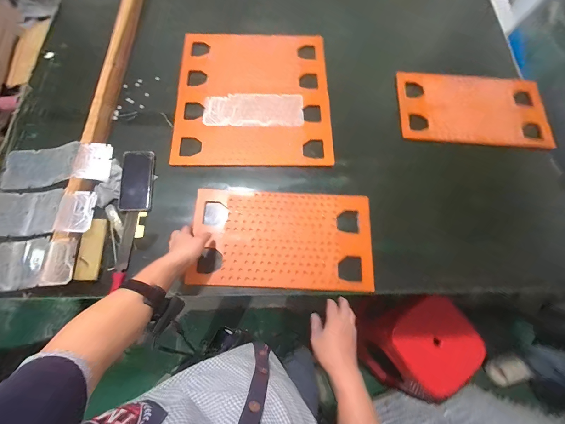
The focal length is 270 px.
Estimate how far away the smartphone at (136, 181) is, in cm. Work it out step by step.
Opposite edges: (140, 151), (134, 211)
Actual span across the line of sight ≈ 15.3 cm
Span in the image = √((140 - 134)² + (211 - 151)²) = 60 px
Depth = focal length · actual span / span in the image = 270 · 15.3 / 60 = 68.8 cm
